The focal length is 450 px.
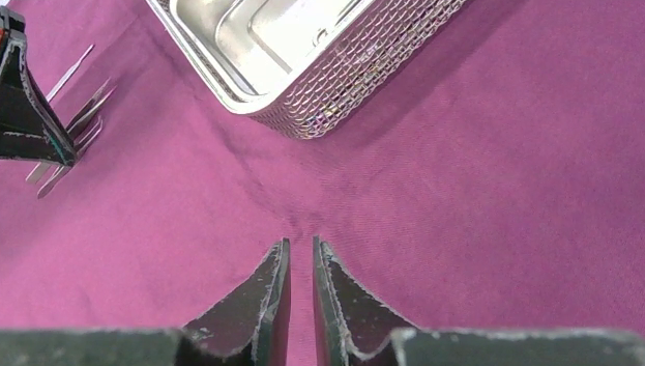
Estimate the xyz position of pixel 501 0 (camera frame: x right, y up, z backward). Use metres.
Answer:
(0.103, 0.105, -0.266)

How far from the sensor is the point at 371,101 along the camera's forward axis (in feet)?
0.925

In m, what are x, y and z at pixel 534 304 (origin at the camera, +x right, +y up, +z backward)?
(0.097, -0.055, -0.205)

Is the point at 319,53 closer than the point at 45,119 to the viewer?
Yes

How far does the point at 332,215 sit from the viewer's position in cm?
26.7

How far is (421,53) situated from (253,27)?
0.139 metres

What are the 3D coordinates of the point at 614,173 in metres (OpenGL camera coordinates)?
(0.134, 0.004, -0.210)

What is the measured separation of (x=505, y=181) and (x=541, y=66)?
66 mm

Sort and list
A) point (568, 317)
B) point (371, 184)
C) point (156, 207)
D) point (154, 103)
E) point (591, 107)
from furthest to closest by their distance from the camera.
point (154, 103), point (156, 207), point (371, 184), point (591, 107), point (568, 317)

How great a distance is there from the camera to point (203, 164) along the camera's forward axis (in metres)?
0.329

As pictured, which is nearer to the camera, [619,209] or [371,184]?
[619,209]

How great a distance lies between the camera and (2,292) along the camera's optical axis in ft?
1.272

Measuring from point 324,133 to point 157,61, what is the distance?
199 mm

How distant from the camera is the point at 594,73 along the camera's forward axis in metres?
0.229

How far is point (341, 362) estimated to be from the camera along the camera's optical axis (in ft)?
0.204

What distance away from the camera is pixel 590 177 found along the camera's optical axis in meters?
0.213

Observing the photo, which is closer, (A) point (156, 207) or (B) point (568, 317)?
(B) point (568, 317)

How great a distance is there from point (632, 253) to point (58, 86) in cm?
50.9

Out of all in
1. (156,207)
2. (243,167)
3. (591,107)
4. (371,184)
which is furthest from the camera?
(156,207)

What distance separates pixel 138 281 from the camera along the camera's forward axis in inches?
12.56

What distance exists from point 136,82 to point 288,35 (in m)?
0.165

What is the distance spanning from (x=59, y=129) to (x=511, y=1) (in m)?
0.356

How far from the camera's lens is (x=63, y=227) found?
0.381 meters
